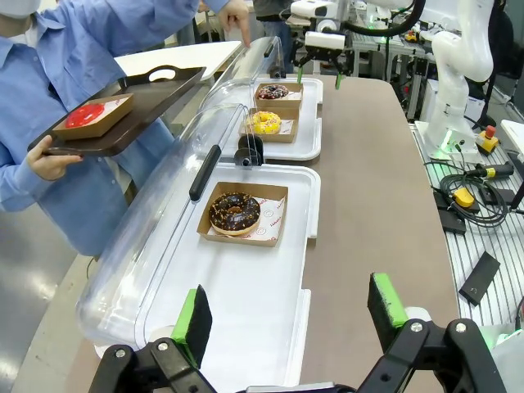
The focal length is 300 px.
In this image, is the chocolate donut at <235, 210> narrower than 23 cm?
yes
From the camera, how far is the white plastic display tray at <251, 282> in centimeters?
45 cm
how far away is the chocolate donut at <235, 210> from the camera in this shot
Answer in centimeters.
54 cm
